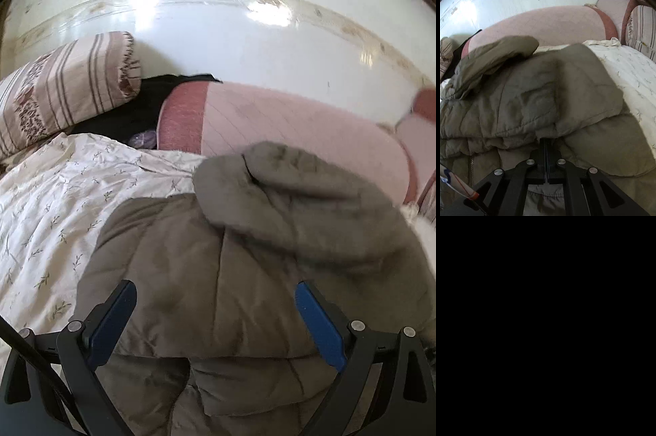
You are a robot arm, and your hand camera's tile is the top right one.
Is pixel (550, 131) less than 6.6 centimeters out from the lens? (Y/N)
N
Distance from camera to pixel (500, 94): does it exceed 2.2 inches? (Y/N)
Y
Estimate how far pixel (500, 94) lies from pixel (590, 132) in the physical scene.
12.3 centimeters
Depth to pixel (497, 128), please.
10.7 centimeters
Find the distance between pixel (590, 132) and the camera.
11.0 centimeters
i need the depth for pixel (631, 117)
11.7 centimeters
